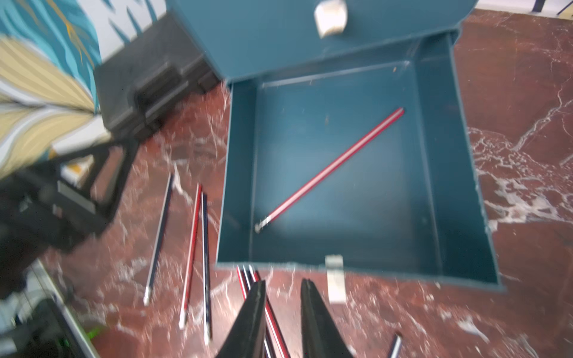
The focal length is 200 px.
Along the approach vector, what's the offset from the TCP to the dark pencil near x=170, y=180?
[1] 252 mm
[2] 415 mm

1

would 200 mm of forward travel leave the gripper short of the red-striped pencil near x=398, y=112
[1] Yes
[2] No

2

Whether the red-striped pencil near x=398, y=112 is to the gripper's right.
[1] Yes
[2] No

1

